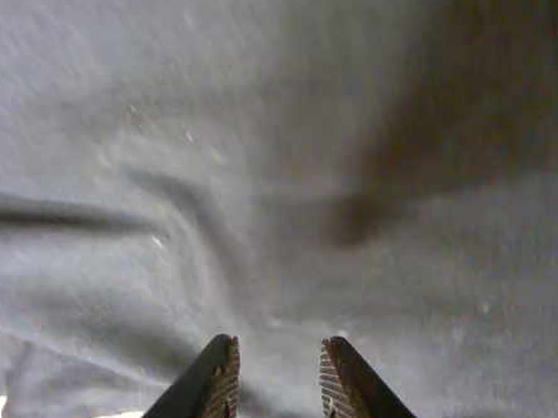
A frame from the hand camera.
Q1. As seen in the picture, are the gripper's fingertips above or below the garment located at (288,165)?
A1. The gripper's fingertips appear below the garment located at (288,165) in the picture.

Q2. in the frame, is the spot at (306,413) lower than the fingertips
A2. Yes.

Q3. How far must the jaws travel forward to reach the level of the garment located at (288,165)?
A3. 31 mm along the approach axis.

